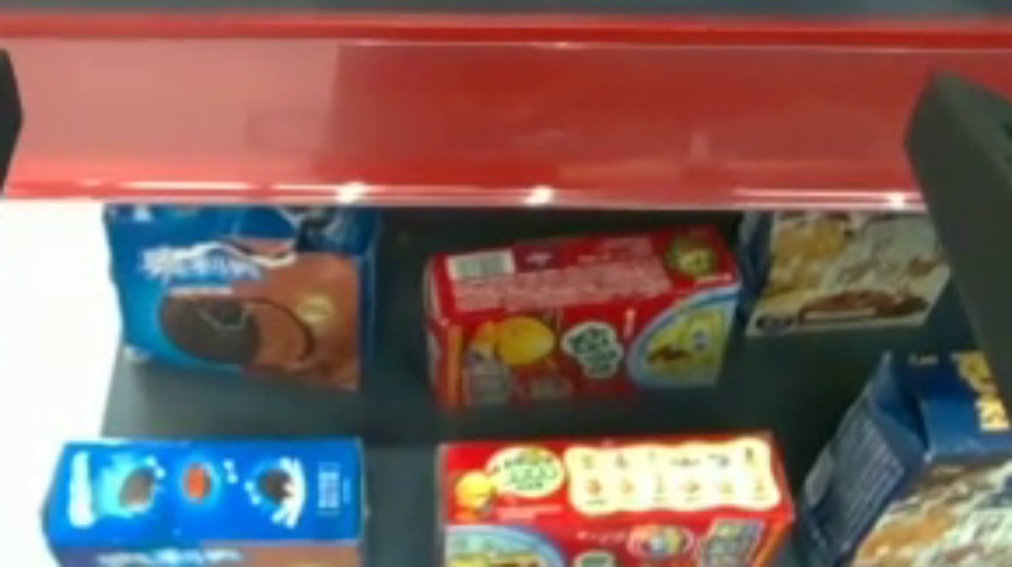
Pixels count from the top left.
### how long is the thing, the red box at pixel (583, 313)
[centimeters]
14.5

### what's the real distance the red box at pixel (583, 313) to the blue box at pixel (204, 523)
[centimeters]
19.4

